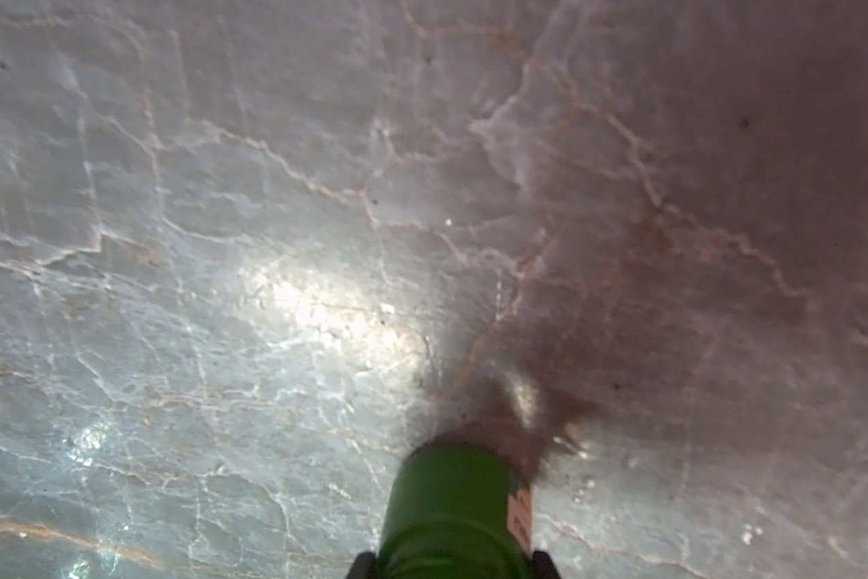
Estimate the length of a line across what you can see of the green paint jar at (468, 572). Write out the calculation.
Actual size ≈ 2.8 cm
Edge pixels: (380, 568), (527, 575)
Apparent size = √((527 − 380)² + (575 − 568)²) = 147 px
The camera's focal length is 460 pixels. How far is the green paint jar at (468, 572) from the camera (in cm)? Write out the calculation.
Depth = focal length × actual size / apparent size = 460 × 2.8 / 147 = 8.8 cm
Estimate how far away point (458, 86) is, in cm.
7.5
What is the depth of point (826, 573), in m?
0.107
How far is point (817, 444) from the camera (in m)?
0.094
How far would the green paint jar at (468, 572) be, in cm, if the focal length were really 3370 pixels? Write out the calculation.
Depth = focal length × actual size / apparent size = 3370 × 2.8 / 147 = 64.2 cm
